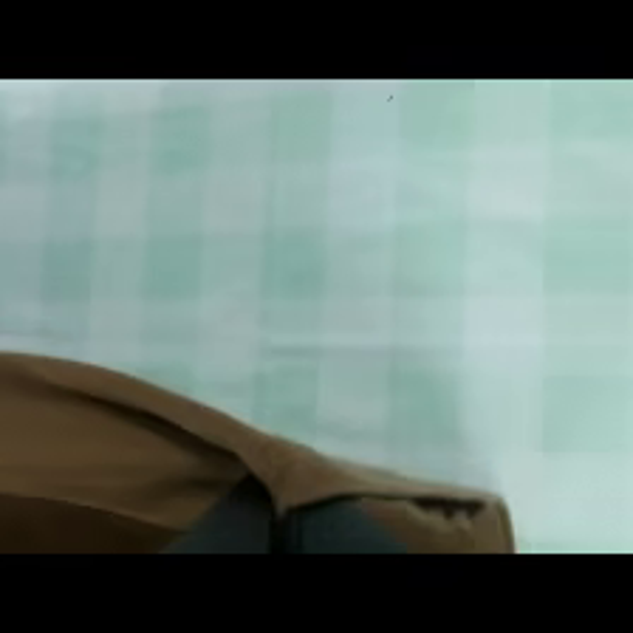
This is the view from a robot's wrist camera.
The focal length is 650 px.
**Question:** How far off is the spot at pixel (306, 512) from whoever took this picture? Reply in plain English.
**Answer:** 15.6 cm.

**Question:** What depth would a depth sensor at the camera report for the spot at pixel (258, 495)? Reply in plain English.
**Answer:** Depth: 16.2 cm.

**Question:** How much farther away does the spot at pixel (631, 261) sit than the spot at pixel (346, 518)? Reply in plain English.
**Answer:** Just about 14.6 cm.

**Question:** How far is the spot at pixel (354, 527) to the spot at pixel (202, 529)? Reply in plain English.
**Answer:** Around 3.3 cm.

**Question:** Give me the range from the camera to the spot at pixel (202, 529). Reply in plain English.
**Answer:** 14.0 cm from the camera.

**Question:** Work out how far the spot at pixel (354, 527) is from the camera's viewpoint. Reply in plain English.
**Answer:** Somewhere near 14.2 cm.

